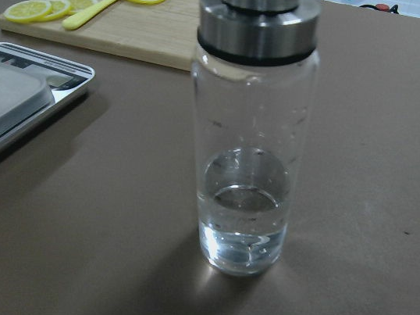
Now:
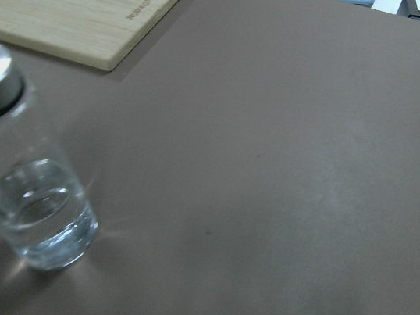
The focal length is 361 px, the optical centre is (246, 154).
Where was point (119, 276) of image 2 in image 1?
[329, 281]
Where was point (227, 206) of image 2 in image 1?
[415, 204]
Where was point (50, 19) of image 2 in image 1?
[161, 33]
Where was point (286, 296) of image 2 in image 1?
out of view
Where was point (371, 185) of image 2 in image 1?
out of view
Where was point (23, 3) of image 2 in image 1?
[128, 20]
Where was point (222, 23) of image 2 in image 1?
[325, 37]
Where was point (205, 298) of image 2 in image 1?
out of view
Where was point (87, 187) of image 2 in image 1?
hidden
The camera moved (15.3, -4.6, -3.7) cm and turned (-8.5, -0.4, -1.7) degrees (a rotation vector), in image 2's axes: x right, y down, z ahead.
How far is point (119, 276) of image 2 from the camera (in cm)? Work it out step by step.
Match in image 1: (329, 281)
Lens distortion: small
Corrected for the turn = (329, 281) rotated by (8.5, 0.4, 1.7) degrees = (325, 226)
Parallax in x = 325 - 119 = 206 px
Pixels from centre = 325 - 246 = 79 px
Depth = (focal length · move right - pixels from centre · move ahead) / parallax = (361 · 15.3 - 79 · (-3.7)) / 206 = (5523.3 - (-292.3)) / 206 = 5815.6 / 206 = 28.2 cm
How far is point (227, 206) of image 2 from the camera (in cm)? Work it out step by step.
Match in image 1: (415, 204)
Lens distortion: small
Corrected for the turn = (415, 204) rotated by (8.5, 0.4, 1.7) degrees = (416, 155)
Parallax in x = 416 - 227 = 189 px
Pixels from centre = 416 - 246 = 170 px
Depth = (focal length · move right - pixels from centre · move ahead) / parallax = (361 · 15.3 - 170 · (-3.7)) / 189 = (5523.3 - (-629)) / 189 = 6152.3 / 189 = 32.6 cm
